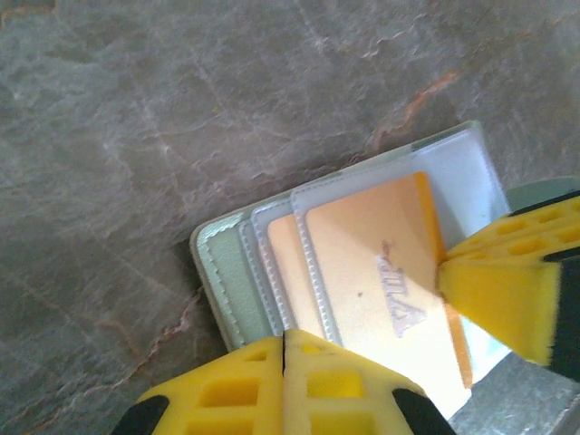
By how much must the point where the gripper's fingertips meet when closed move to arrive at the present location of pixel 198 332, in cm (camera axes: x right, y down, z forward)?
(-2.5, -0.4, 0.2)

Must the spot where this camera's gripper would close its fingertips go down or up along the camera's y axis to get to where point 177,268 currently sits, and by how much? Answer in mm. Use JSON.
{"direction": "up", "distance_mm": 21}

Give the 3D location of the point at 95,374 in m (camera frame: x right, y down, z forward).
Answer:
(-0.044, 0.036, 0.082)

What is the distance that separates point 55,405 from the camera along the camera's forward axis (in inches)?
3.03

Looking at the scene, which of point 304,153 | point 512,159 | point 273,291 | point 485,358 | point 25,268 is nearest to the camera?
point 25,268

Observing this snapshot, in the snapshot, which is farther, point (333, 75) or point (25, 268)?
point (333, 75)

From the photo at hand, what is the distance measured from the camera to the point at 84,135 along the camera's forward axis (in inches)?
3.42

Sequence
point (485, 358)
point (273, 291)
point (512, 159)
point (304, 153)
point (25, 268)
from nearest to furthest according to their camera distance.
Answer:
point (25, 268)
point (273, 291)
point (304, 153)
point (485, 358)
point (512, 159)

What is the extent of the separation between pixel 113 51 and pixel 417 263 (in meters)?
0.115

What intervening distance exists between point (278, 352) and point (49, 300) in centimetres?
5.2

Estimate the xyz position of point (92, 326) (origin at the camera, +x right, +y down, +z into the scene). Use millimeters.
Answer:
(-45, 25, 82)

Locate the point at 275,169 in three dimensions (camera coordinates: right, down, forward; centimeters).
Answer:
(-0.3, -1.6, 11.5)

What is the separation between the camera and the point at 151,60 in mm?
98

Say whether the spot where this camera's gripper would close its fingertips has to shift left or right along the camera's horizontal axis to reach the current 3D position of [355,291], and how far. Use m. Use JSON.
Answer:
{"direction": "right", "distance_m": 0.021}

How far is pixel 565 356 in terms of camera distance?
4.11 inches

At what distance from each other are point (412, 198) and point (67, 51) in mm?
115

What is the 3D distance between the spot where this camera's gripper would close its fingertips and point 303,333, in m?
0.009

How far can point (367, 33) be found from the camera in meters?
0.148

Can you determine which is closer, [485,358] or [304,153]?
[304,153]

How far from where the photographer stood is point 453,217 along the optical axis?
0.479 ft

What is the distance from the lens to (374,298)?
11.6cm

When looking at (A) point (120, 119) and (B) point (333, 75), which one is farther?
(B) point (333, 75)

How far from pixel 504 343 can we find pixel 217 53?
0.425 ft

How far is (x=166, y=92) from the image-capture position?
0.325ft

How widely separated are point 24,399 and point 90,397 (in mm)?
12

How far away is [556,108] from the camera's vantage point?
9.68 inches

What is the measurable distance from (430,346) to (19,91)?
0.468 feet
